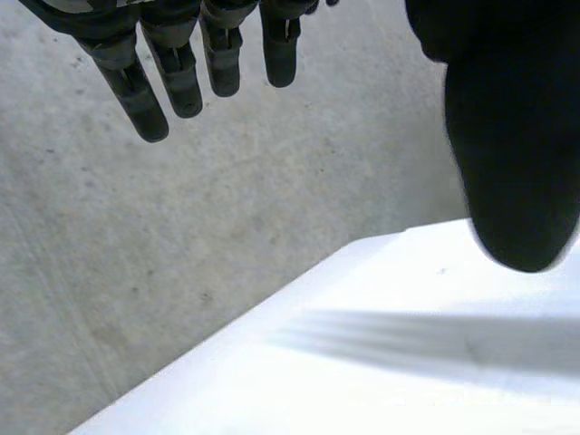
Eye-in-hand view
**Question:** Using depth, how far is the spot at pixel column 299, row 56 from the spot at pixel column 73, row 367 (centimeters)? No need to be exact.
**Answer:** approx. 88 centimeters

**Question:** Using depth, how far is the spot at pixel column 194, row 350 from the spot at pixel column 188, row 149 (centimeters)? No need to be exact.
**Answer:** approx. 40 centimeters

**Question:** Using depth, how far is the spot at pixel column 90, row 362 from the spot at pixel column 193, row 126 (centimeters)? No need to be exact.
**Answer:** approx. 48 centimeters

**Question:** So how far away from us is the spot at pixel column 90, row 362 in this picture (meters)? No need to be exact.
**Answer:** approx. 0.58 meters

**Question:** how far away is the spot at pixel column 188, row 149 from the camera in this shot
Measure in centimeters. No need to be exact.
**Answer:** approx. 74 centimeters

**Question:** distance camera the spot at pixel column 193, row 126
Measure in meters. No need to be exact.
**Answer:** approx. 0.75 meters

